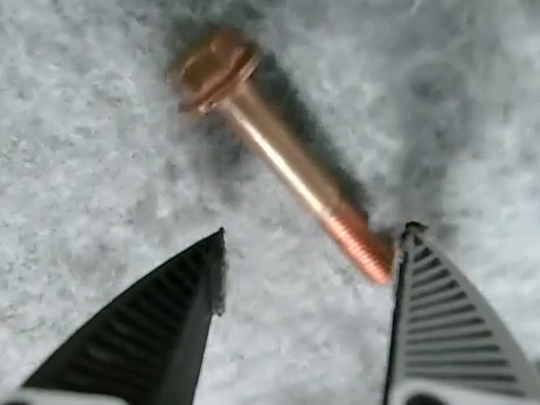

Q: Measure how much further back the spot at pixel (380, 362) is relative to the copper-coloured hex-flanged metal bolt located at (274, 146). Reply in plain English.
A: Around 39 mm deeper.
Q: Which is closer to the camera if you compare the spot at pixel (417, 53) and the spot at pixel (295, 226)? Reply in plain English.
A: It looks like the spot at pixel (417, 53) is nearer.
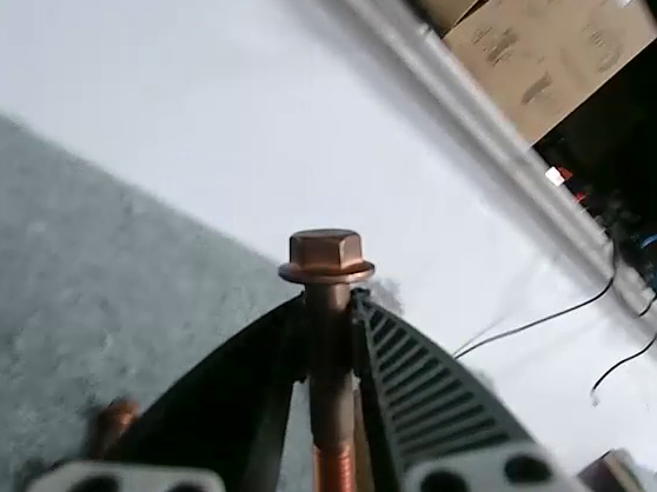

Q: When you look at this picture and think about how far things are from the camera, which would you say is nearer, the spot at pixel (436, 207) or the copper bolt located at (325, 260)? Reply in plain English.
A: The copper bolt located at (325, 260) is the nearer one.
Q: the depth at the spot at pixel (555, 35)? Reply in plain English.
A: Looks like 517 mm.
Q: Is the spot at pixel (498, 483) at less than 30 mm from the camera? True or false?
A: False
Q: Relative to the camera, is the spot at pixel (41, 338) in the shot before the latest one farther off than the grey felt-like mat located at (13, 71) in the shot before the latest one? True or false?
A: True
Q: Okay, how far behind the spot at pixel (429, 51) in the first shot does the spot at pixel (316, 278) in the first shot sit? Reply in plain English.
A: 31 mm more distance.
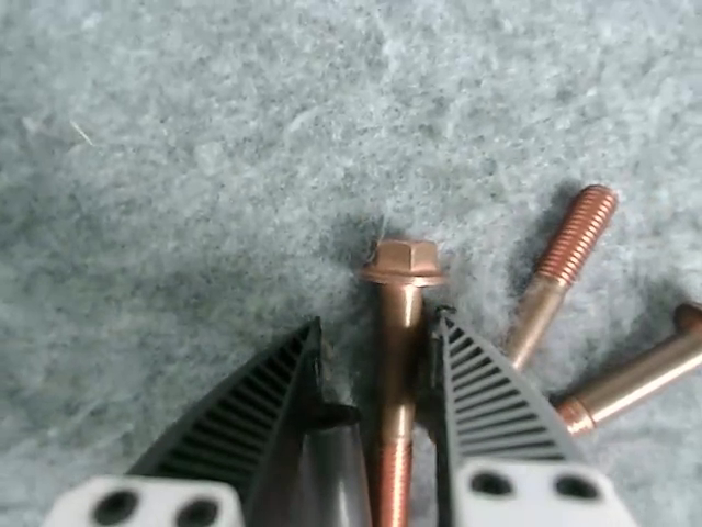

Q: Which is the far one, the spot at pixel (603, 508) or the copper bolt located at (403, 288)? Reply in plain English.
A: The copper bolt located at (403, 288) is the farther one.
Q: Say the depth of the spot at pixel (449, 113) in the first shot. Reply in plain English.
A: The spot at pixel (449, 113) in the first shot sits about 115 mm away.
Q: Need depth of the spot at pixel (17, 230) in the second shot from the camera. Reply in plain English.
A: 327 mm from the camera.
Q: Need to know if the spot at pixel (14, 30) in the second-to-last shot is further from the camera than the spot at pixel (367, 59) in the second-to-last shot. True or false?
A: False
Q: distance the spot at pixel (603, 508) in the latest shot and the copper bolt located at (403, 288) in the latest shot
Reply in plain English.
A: ~53 mm
